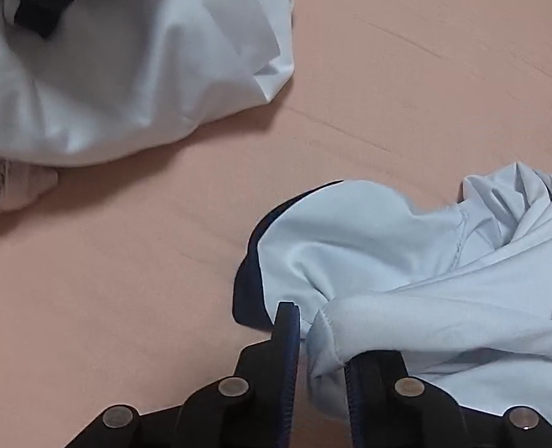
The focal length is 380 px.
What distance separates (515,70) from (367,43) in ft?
0.454

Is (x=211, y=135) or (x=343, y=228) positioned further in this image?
(x=211, y=135)

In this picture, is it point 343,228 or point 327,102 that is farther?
point 327,102

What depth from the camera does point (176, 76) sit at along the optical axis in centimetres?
14.7

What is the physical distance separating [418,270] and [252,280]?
7.0 centimetres

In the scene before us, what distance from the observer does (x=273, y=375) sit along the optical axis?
8.2 centimetres

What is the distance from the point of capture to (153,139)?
0.528 feet

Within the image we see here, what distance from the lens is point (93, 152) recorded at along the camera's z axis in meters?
0.142

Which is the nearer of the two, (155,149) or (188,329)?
(188,329)

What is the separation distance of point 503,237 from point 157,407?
0.173 m

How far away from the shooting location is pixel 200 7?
139 mm

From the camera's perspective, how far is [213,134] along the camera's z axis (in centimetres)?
18.7

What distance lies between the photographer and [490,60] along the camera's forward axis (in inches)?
9.83

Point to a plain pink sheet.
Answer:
(435,54)

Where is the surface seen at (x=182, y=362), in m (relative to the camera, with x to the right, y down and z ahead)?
(-0.040, 0.057, 0.147)

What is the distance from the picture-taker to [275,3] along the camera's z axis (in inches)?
7.07

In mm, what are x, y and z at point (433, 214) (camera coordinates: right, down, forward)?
(69, -4, 157)

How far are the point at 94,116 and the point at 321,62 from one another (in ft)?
0.466
